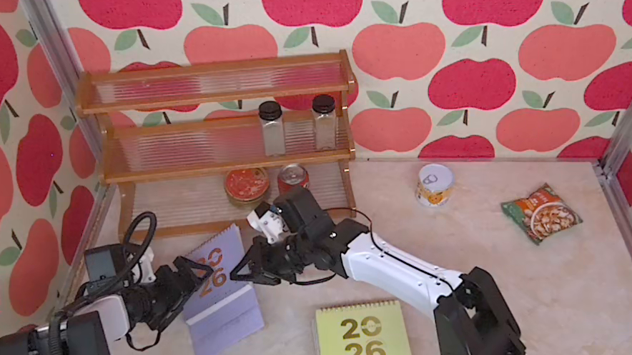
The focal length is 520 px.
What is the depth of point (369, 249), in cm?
74.4
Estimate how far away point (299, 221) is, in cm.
82.3
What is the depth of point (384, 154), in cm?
125.3
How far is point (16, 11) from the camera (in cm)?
91.5
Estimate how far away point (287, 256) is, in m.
0.859
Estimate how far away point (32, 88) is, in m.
0.955
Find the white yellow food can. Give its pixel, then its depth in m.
(435, 180), 1.113 m
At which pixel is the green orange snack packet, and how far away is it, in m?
(540, 215), 1.093 m
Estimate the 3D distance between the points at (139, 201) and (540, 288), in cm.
85.9
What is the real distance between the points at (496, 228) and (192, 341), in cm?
65.4
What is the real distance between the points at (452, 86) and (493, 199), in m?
0.262
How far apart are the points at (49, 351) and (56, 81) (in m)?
0.725
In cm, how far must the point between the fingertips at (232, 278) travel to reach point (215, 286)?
4.0
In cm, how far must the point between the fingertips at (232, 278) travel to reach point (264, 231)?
11.0
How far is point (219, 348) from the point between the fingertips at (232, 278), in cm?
12.4
